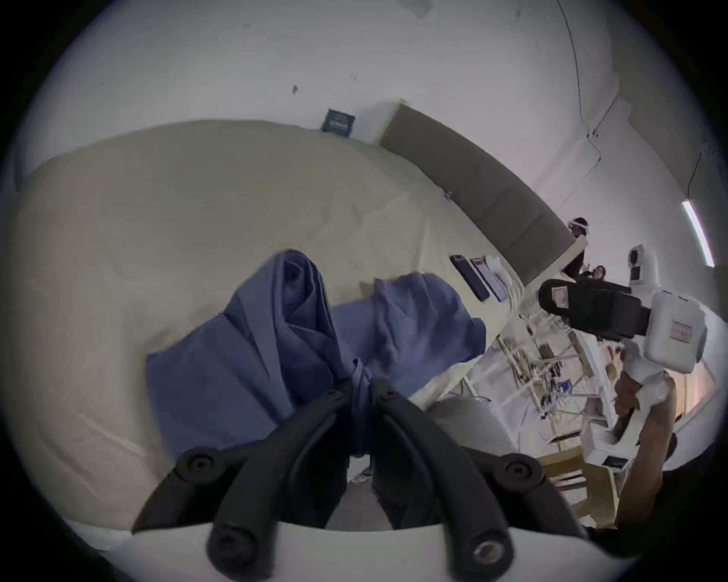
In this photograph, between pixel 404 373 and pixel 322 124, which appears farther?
pixel 322 124

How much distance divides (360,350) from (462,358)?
0.169 meters

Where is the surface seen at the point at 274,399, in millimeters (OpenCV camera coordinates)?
(-72, 86, 148)

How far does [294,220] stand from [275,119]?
86.7 cm

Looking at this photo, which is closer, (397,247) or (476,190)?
(397,247)

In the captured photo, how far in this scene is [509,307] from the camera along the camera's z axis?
0.589m

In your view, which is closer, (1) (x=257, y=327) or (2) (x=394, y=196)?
(1) (x=257, y=327)

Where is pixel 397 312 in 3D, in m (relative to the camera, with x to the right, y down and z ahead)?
(0.045, 0.028, 0.287)

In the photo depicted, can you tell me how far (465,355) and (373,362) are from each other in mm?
157

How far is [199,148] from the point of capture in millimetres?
376

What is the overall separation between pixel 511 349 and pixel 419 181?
1.378 meters

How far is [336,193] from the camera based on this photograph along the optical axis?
0.480m

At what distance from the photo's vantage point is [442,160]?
0.828m

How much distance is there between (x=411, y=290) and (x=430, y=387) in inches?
6.16

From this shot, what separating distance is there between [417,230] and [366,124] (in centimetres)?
97.0

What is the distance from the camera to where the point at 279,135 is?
2.042 feet

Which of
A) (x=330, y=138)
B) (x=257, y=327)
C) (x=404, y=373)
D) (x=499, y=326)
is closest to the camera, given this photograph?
(x=257, y=327)

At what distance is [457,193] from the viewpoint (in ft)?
2.666

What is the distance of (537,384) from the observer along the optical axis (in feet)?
4.073

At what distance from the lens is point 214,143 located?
0.422m

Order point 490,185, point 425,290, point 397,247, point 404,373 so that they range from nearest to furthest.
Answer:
1. point 404,373
2. point 425,290
3. point 397,247
4. point 490,185

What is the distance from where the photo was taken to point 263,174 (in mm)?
406

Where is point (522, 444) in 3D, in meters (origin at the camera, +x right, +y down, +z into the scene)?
(1.002, 0.971, 0.886)
